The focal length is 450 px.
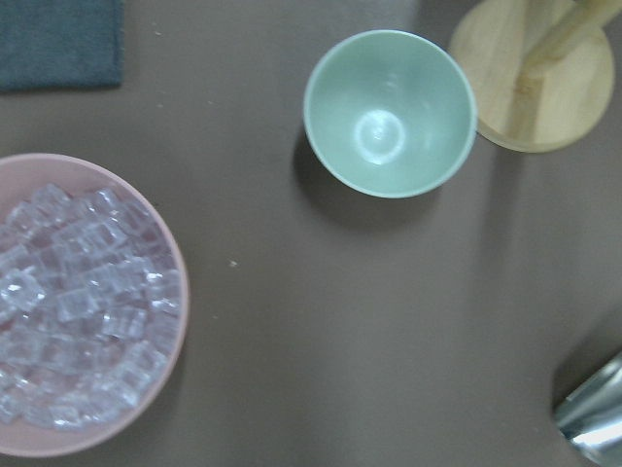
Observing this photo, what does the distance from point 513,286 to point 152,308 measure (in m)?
0.306

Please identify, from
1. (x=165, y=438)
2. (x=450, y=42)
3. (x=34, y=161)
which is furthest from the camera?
(x=450, y=42)

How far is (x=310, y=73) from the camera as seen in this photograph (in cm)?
41.1

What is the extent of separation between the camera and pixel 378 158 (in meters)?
0.395

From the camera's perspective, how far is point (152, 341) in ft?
1.154

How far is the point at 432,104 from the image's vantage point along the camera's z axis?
15.06 inches

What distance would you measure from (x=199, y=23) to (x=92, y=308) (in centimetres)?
26.9

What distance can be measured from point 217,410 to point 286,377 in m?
0.064

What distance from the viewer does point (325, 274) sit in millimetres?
395

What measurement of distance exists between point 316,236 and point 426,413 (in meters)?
0.179

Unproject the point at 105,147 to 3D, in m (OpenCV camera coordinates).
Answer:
(-0.186, -0.076, 0.405)

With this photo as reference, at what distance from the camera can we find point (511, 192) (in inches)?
15.85

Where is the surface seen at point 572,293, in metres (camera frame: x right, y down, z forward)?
(0.229, 0.054, 0.394)

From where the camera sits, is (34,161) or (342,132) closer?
(34,161)

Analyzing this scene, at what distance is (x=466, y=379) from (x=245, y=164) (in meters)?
0.270

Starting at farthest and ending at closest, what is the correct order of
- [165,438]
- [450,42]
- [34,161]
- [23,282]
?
[450,42]
[165,438]
[23,282]
[34,161]

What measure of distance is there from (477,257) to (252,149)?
222 millimetres

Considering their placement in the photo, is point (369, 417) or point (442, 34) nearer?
point (369, 417)

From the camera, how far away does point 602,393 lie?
36.3cm

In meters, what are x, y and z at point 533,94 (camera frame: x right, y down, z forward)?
(0.196, -0.122, 0.399)

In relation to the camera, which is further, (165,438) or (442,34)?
(442,34)

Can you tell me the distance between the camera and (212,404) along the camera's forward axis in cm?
38.4

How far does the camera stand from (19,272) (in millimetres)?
350
